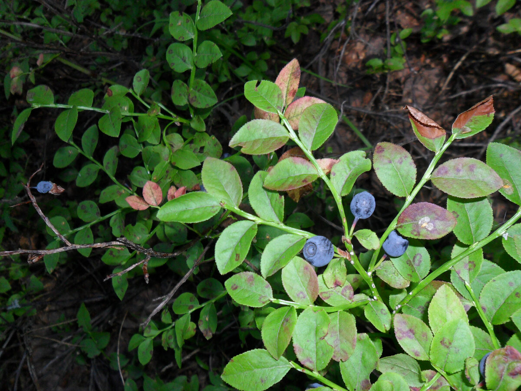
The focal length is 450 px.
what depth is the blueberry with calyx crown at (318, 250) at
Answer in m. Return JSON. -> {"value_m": 0.121}
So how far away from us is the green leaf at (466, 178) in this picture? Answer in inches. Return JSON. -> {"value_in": 4.7}
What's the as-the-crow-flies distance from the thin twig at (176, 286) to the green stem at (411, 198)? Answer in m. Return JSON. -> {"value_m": 0.078}
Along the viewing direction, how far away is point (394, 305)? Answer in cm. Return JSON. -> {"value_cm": 13.9}
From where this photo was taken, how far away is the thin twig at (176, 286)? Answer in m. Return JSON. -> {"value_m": 0.147}
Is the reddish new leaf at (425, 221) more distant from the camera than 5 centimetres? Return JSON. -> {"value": true}
